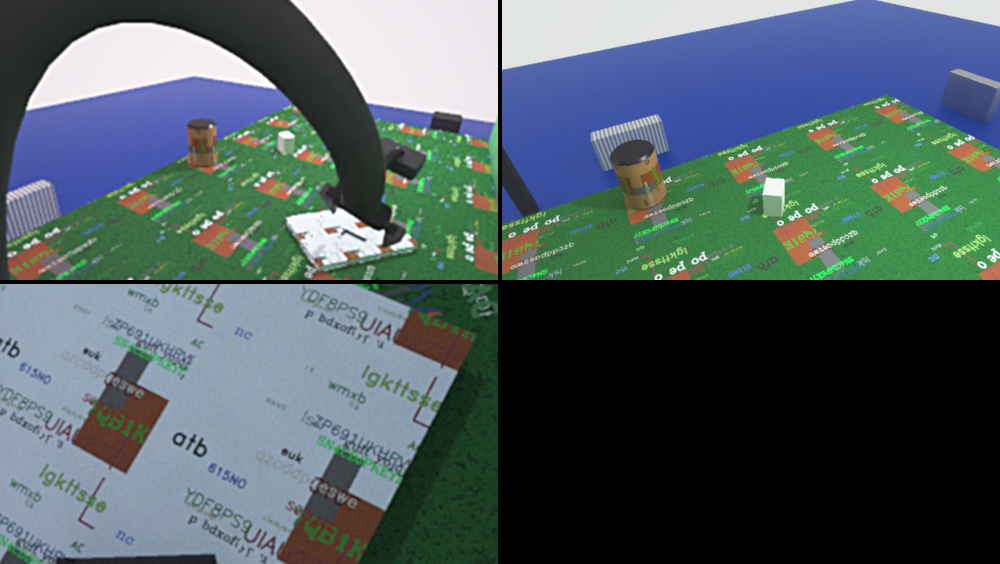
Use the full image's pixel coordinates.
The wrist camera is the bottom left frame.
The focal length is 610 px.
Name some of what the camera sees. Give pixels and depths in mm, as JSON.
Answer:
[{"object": "book", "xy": [130, 449], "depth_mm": 163}]

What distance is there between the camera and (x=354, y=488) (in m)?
0.155

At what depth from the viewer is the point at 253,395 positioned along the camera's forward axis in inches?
6.46

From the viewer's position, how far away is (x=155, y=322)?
17.3 cm

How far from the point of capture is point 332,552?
151 millimetres

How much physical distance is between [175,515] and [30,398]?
0.054 metres

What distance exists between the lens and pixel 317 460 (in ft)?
0.517

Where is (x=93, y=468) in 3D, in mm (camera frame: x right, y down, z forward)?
(-42, 12, 162)

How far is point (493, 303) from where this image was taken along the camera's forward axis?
0.177 meters

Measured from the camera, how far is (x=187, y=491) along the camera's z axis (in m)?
0.158

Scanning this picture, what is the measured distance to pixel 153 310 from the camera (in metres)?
0.174

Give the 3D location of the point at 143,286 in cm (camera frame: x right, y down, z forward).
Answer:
(-3.0, -4.0, 17.6)
